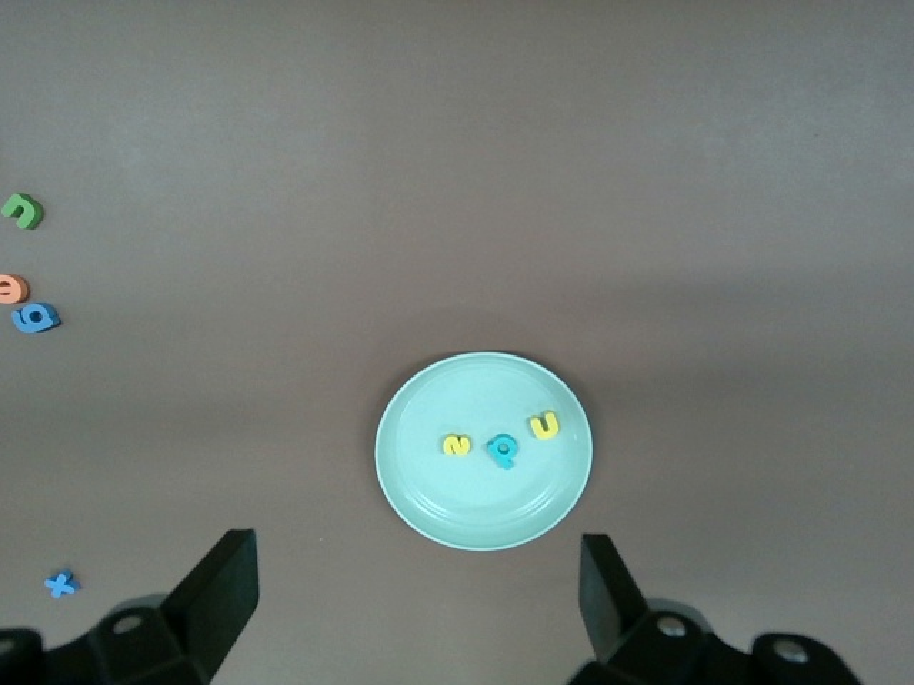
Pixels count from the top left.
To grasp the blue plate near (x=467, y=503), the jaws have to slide right.
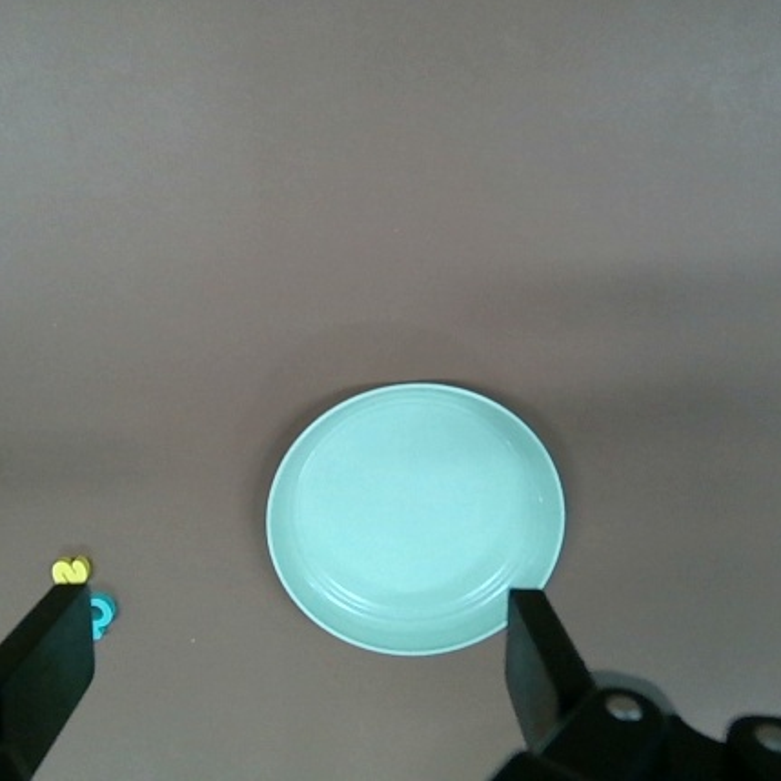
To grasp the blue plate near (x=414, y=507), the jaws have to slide right.
